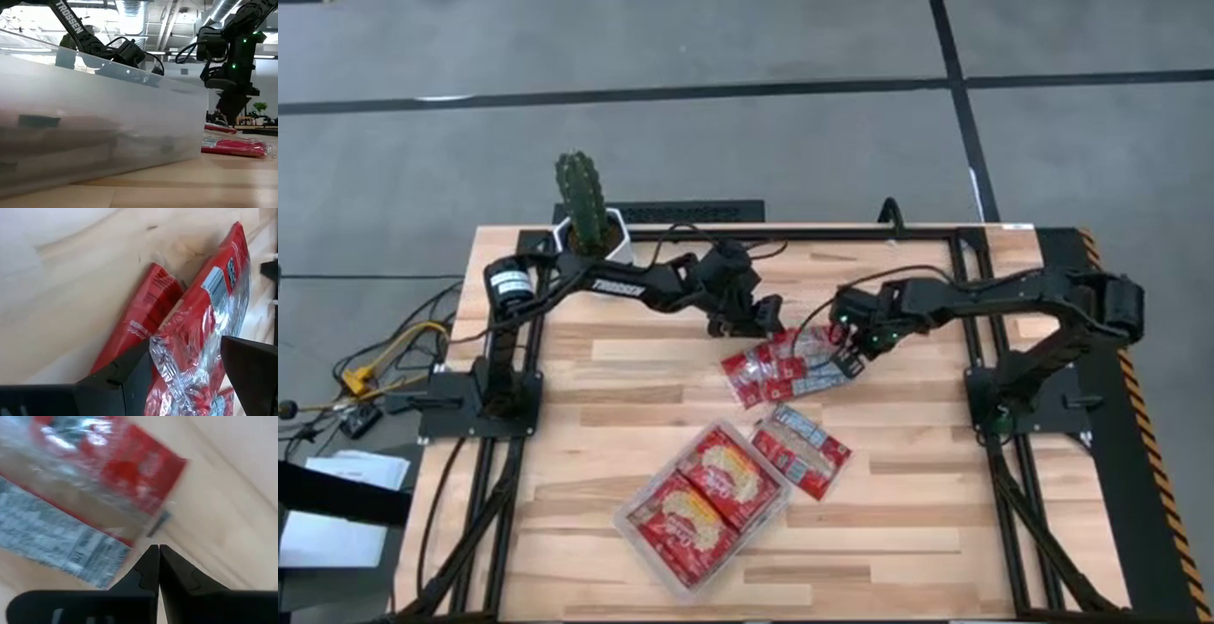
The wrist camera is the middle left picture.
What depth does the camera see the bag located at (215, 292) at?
15.9 centimetres or so.
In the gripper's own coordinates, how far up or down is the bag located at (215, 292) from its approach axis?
Should be 1.6 centimetres up.
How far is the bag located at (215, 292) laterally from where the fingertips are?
2.8 centimetres right, more or less.
